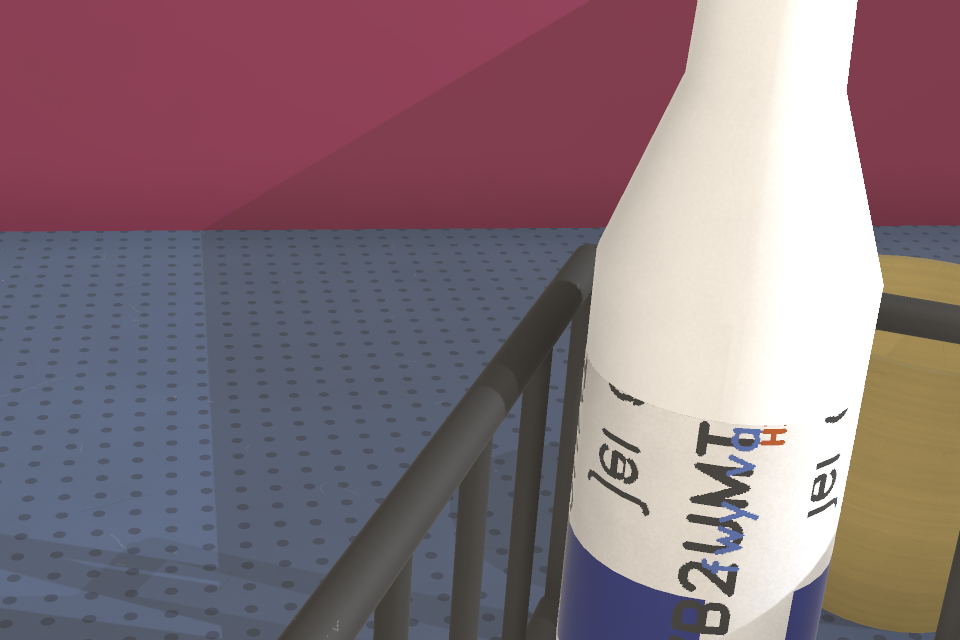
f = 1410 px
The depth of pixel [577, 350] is 36.9 cm.
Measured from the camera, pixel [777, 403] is 27.8 cm away.
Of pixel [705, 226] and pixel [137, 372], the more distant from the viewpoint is pixel [137, 372].
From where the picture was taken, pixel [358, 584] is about 21.6 cm away.
